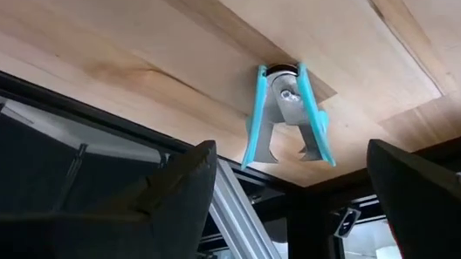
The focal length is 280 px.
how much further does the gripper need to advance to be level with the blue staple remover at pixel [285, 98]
16 millimetres.
